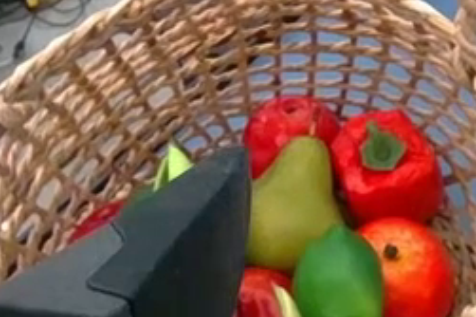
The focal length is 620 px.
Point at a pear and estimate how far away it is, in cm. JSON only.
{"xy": [292, 209], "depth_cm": 38.3}
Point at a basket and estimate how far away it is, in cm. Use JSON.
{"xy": [279, 19], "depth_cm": 39.8}
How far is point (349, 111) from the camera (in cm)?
46.7
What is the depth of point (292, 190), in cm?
38.9
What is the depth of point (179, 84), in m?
0.42
